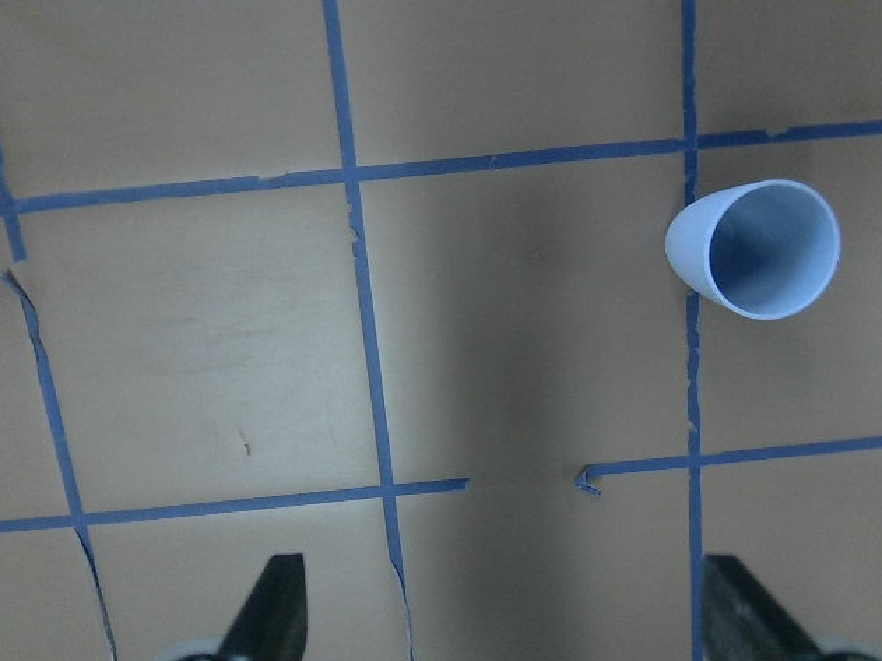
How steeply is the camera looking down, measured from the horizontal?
roughly 80 deg
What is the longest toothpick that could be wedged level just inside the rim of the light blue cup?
roughly 80 millimetres
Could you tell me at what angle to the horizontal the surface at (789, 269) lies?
roughly 75 deg
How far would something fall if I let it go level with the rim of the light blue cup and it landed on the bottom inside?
roughly 85 millimetres
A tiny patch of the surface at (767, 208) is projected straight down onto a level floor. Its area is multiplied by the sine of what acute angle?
roughly 10 deg
